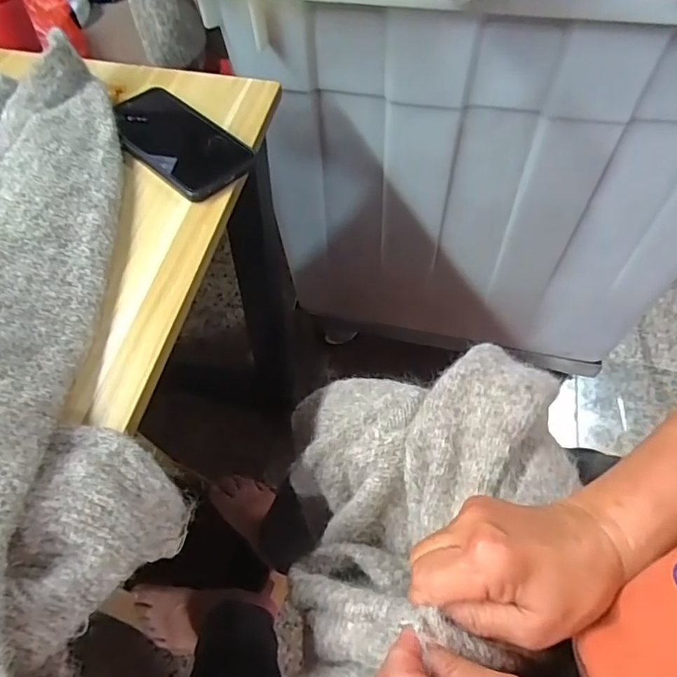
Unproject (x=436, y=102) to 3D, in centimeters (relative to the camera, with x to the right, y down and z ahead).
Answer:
(11.0, -26.4, 59.2)

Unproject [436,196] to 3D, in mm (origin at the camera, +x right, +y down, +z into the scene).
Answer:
(130, -189, 703)

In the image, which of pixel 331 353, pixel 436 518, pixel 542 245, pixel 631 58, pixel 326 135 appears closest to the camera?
pixel 436 518

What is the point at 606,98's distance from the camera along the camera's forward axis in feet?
1.79

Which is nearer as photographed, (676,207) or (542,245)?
(676,207)

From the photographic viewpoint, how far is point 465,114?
602 mm

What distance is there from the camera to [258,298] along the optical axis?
0.76 metres

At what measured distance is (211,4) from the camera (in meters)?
0.56

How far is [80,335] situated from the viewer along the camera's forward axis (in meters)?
0.36

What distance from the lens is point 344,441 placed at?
45.0 cm

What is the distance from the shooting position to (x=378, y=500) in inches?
16.26

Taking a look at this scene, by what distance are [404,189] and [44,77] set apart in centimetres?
42.1

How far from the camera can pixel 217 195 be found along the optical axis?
45.6 centimetres

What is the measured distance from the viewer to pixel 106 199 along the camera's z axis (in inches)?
16.73

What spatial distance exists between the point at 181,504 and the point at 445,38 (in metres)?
0.50

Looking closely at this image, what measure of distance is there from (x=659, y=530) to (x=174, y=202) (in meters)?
0.41

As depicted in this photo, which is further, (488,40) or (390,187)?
(390,187)

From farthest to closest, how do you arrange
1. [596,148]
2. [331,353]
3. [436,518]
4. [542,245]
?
1. [331,353]
2. [542,245]
3. [596,148]
4. [436,518]

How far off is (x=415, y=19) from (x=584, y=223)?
344mm

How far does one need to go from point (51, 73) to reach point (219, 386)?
0.69 meters

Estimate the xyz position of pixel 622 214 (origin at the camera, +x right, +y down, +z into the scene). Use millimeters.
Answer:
(360, -157, 668)

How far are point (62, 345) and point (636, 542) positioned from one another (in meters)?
0.35

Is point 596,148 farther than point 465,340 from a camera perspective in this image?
No
